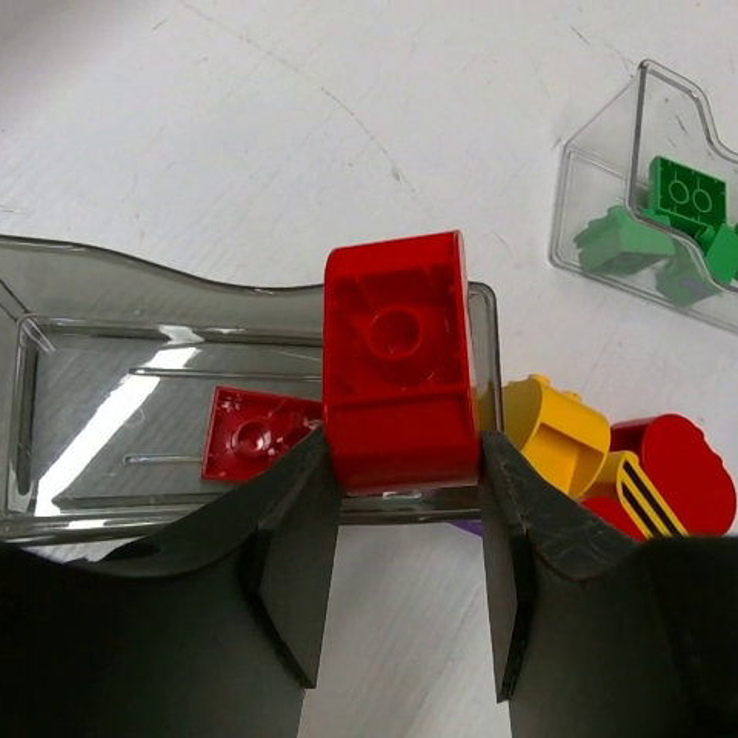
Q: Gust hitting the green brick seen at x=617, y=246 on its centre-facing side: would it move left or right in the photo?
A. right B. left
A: A. right
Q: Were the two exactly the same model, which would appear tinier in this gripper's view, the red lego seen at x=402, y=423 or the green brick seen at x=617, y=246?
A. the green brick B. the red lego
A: A. the green brick
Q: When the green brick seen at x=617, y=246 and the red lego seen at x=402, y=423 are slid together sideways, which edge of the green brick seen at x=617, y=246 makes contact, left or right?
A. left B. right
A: A. left
